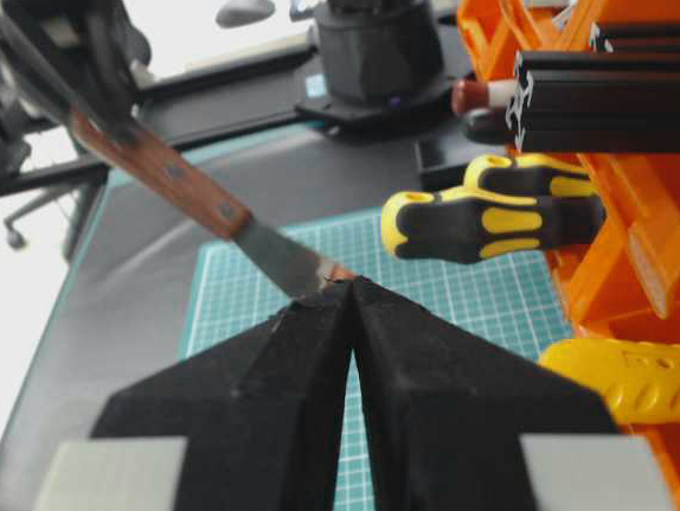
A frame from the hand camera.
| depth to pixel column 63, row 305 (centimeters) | 64 |
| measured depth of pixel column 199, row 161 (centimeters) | 76 |
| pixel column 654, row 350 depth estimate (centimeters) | 25 |
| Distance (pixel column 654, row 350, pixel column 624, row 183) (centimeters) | 9 |
